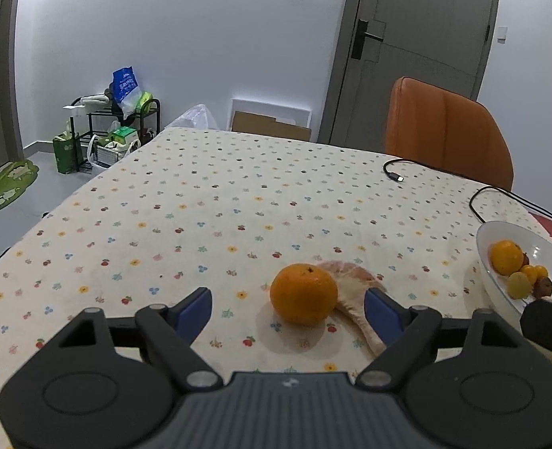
Prompt: I need the actual distance from the point at (403, 380) to the point at (482, 375), not the on-screen one.
Response: About 20 mm.

Prompt: Of the point at (515, 139) and the point at (482, 375), which lies nearer to the camera?
Response: The point at (482, 375).

Prompt: Give an estimate of the distance between the point at (137, 182) and the point at (515, 139).
Response: About 1520 mm.

Prompt: how far the point at (303, 440) from the point at (260, 390)
Response: About 16 mm.

Prompt: Could you figure out which of the point at (406, 299) and the point at (303, 440) is farther away?
Response: The point at (406, 299).

Prompt: Quick sanity check: the point at (260, 390) more than 34 mm out from the camera? True or false?
Response: True.

